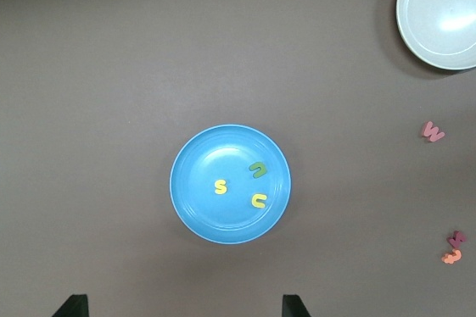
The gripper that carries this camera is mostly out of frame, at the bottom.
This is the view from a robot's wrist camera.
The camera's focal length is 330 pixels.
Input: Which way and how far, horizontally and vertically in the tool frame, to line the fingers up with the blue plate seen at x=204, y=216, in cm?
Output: Right 0.6 cm, down 3.8 cm.
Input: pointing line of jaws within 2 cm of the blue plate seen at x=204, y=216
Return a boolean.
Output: False
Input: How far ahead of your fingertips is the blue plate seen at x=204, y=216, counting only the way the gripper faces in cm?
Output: 39.0 cm.
